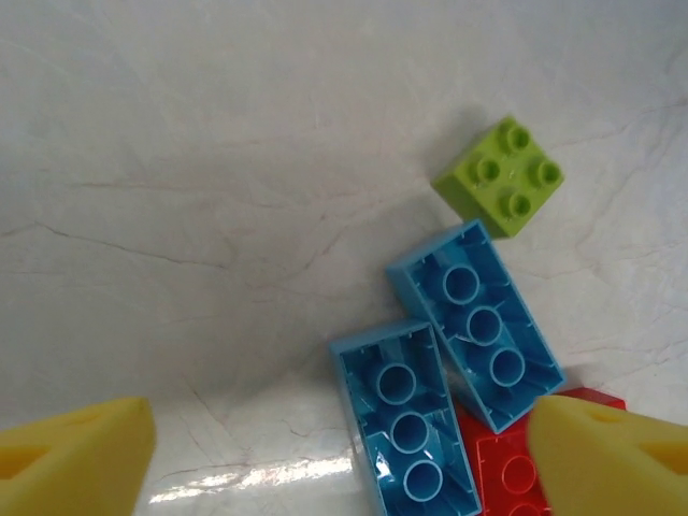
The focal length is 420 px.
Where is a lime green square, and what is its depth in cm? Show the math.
Position in the image: (502, 189)
Endpoints: (463, 217), (539, 146)
Size in pixels = sqrt((539 - 463)**2 + (217 - 146)**2) = 104 px
True size ~ 3.6 cm
Depth = focal length * true size / size in pixels = 420 * 3.6 / 104 = 14.5 cm
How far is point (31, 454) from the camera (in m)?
0.070
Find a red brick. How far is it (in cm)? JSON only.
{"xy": [498, 473], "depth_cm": 13.7}
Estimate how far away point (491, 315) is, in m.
0.139
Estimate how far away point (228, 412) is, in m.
0.142
